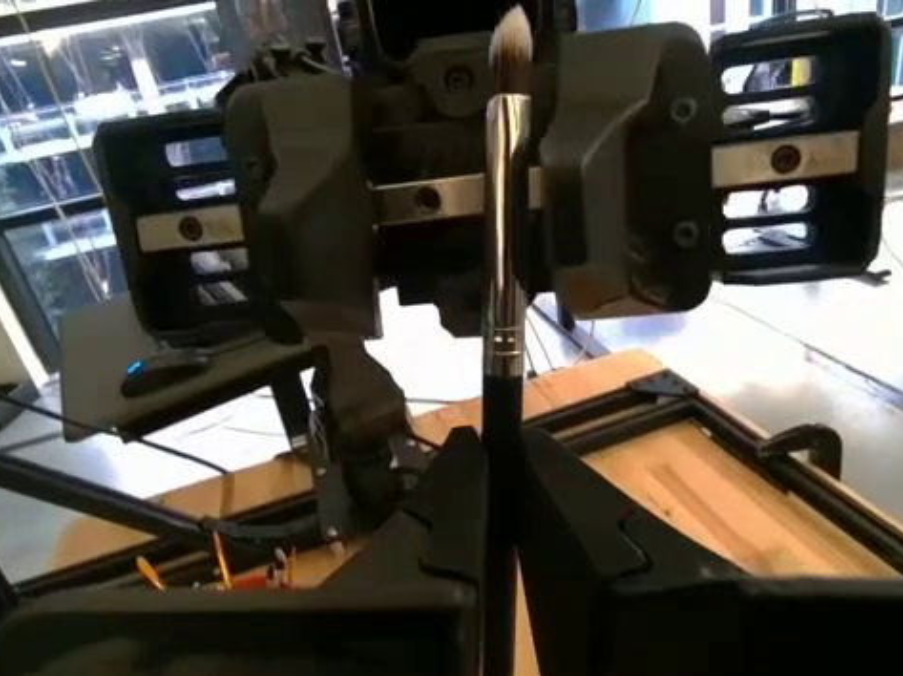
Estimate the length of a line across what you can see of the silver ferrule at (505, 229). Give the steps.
Real span: about 4.5 cm
Opposite edges: (502, 377), (508, 94)
Apparent span = sqrt((508 - 502)^2 + (377 - 94)^2) = 283 px
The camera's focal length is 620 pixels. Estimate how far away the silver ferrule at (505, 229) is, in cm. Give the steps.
Depth = focal length * real span / apparent span = 620 * 4.5 / 283 = 9.9 cm
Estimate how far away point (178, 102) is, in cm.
324.1
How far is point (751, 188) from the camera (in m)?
0.141
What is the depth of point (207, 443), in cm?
223.1
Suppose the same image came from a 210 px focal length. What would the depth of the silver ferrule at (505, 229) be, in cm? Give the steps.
Depth = focal length * real span / apparent span = 210 * 4.5 / 283 = 3.3 cm
